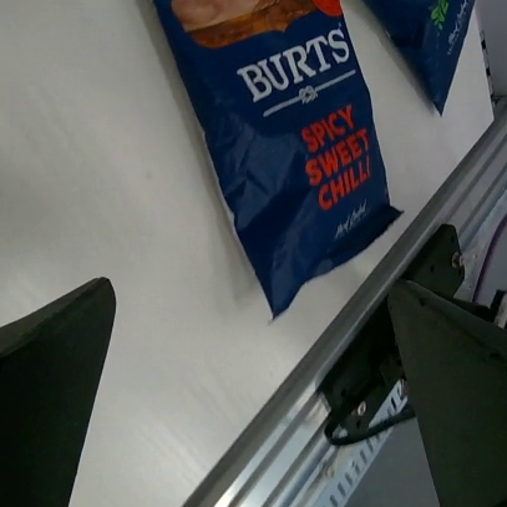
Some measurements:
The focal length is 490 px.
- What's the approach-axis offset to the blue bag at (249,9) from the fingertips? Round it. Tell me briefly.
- To be level with the blue bag at (249,9), the gripper must still advance 0.17 m.
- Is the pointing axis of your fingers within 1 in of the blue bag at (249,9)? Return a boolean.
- True
